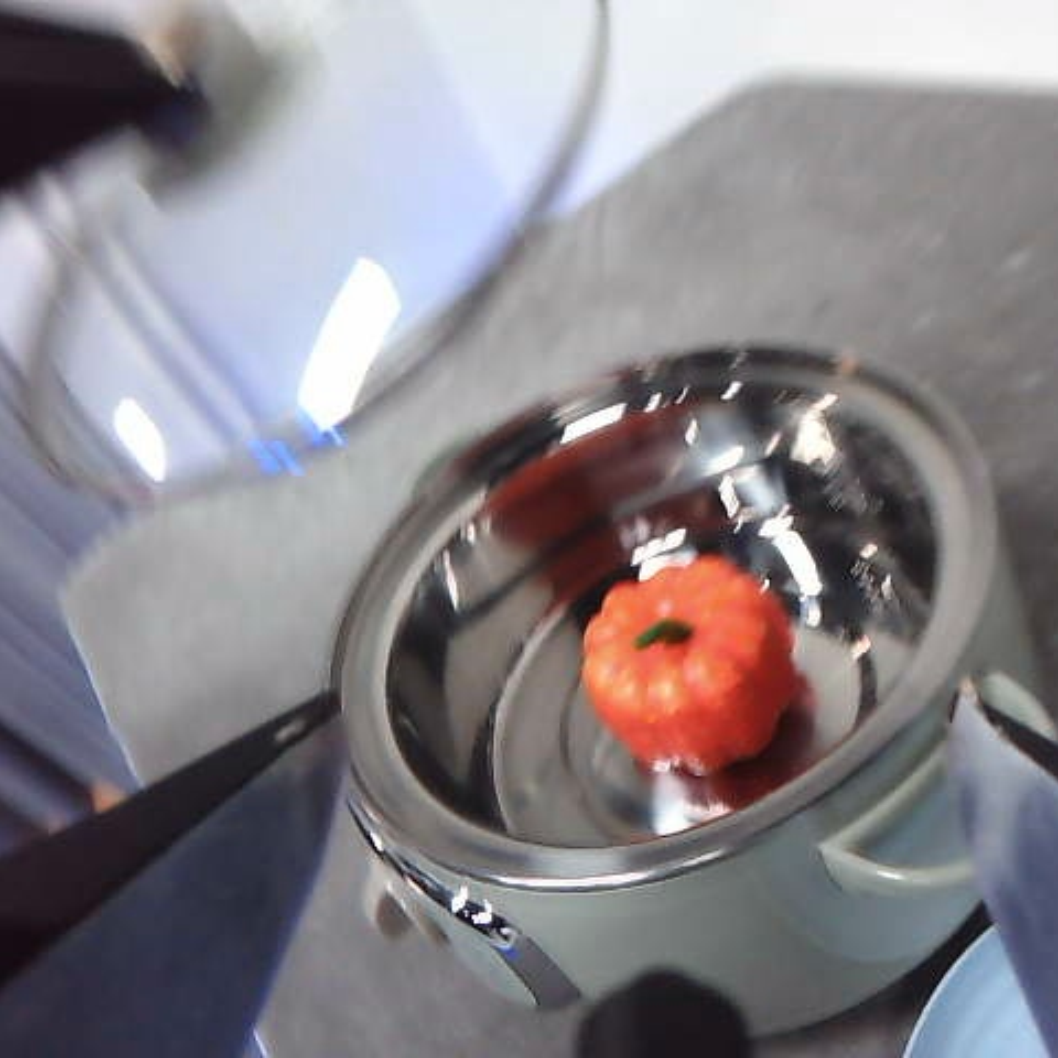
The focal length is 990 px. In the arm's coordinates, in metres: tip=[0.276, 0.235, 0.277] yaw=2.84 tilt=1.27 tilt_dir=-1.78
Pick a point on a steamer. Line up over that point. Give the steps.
Steamer: at (686, 937)
Going straight down, the gripper lands: below the picture
Gap right in the picture ≈ -0.033 m
Gap up in the picture ≈ 0.053 m
Picture right, in the arm's axes = (cos(yaw), sin(yaw)) = (cos(2.84), sin(2.84)) = (-0.955, 0.297)
Picture up, in the arm's axes = (-sin(yaw), cos(yaw)) = (-0.297, -0.955)
Move = gap right × picture right + gap up × picture up = -0.033 × (-0.955, 0.297) + 0.053 × (-0.297, -0.955) = (0.016, -0.060) m
Target = tip + move = (0.276, 0.235) + (0.016, -0.060) = (0.292, 0.175) m
Length of the move = √(0.016² + (-0.060)²) = 0.062 m
Lined up to begin with (within 0.02 m)? 0.062 ≥ 0.02, so no
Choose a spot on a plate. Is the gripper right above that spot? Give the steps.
Plate: at (973, 1021)
Going straight down, the gripper lands: below the picture
Gap right in the picture ≈ 0.039 m
Gap up in the picture ≈ 0.060 m
Picture right, in the arm's axes = (cos(yaw), sin(yaw)) = (cos(2.84), sin(2.84)) = (-0.955, 0.297)
Picture up, in the arm's axes = (-sin(yaw), cos(yaw)) = (-0.297, -0.955)
Move = gap right × picture right + gap up × picture up = 0.039 × (-0.955, 0.297) + 0.060 × (-0.297, -0.955) = (-0.055, -0.046) m
Target = tip + move = (0.276, 0.235) + (-0.055, -0.046) = (0.221, 0.189) m
Length of the move = √((-0.055)² + (-0.046)²) = 0.072 m
Lined up (within 0.02 m)? 0.072 ≥ 0.02, so no
